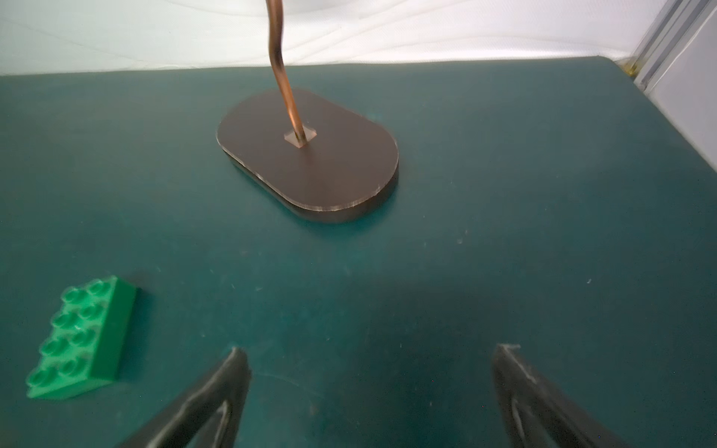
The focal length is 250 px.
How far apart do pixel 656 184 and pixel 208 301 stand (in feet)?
1.351

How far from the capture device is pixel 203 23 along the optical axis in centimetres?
39.0

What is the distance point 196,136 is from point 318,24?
234mm

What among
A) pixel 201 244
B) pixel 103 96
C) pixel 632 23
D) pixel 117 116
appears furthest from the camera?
pixel 103 96

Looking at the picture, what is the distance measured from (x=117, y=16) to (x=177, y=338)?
50.0 centimetres

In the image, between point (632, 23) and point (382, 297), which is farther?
point (632, 23)

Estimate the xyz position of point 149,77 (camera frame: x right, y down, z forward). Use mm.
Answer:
(-367, -232, 435)

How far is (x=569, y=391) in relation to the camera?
0.152 metres

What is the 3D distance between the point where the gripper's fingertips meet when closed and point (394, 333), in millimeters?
88

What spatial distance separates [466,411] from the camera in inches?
5.89

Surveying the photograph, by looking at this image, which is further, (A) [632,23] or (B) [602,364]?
(A) [632,23]

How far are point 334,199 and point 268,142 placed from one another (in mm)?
117

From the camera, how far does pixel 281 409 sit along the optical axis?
0.156m

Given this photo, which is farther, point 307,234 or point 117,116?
point 117,116

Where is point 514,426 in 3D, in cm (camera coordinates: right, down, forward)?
(5.2, 6.5, 8.5)

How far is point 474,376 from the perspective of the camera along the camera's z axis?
0.521 feet

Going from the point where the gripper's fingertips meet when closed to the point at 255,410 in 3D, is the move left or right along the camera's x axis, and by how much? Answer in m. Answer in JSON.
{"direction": "left", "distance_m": 0.067}

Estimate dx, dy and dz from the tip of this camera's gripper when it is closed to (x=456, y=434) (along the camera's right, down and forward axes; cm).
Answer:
(5.5, 6.3, 4.9)

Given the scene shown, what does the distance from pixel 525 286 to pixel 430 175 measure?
12.5cm

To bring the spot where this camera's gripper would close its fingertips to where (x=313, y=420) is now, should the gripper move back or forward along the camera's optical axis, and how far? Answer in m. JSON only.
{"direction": "forward", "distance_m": 0.057}

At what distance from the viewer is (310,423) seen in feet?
0.495

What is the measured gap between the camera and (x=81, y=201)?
275mm

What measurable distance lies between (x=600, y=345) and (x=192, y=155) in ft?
1.375

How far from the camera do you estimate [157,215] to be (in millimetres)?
256

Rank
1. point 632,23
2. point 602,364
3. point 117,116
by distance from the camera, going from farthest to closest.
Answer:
point 117,116 > point 632,23 > point 602,364

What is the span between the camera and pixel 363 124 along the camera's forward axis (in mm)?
286

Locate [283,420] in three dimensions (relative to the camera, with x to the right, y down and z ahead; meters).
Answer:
(-0.047, 0.113, 0.153)
